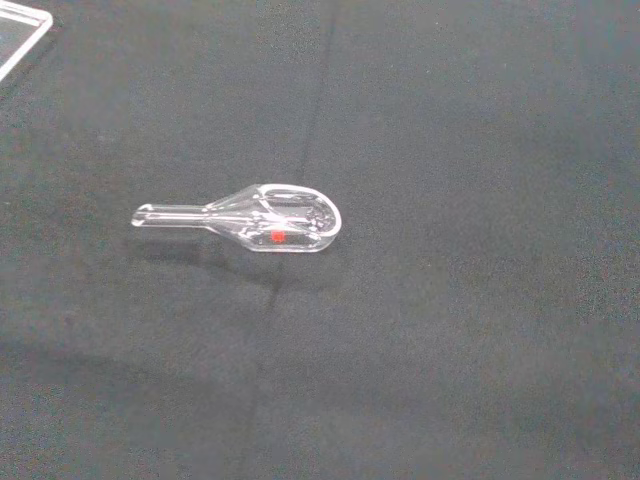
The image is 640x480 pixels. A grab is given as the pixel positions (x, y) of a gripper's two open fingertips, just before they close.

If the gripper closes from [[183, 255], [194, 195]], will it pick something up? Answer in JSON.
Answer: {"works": true}

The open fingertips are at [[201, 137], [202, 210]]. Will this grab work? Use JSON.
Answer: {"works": false, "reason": "finger_hits_object"}

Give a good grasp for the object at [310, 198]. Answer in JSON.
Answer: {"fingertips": [[243, 185], [245, 267]]}

